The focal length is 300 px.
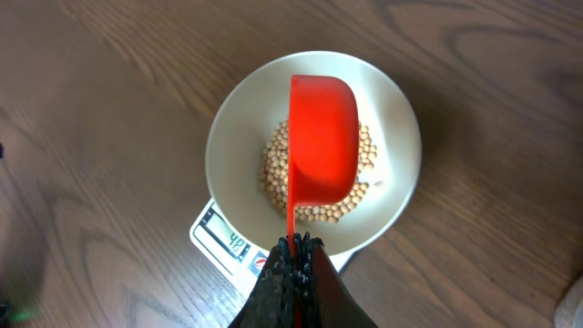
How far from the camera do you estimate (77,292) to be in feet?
1.20

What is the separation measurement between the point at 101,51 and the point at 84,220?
260mm

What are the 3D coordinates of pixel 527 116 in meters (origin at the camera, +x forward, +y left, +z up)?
(0.289, -0.237, 0.046)

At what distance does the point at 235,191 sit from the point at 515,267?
10.18 inches

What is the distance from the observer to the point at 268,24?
0.39 m

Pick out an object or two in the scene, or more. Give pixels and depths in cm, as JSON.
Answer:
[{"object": "red scoop", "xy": [324, 137], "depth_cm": 10.8}, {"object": "bowl", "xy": [400, 182], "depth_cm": 22.5}]

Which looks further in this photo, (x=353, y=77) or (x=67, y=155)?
(x=67, y=155)

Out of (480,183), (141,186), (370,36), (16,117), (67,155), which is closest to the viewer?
(480,183)

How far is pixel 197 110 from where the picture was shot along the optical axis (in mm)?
386

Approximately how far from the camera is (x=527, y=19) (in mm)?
312

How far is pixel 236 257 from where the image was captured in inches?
12.16

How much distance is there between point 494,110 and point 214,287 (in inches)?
13.70

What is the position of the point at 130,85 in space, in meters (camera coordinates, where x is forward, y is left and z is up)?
(0.426, 0.229, 0.112)

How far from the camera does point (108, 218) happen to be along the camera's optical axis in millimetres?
380

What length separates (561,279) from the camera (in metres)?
0.25

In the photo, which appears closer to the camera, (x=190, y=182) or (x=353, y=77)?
(x=353, y=77)

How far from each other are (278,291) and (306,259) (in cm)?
1.5

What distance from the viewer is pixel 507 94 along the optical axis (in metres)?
0.30
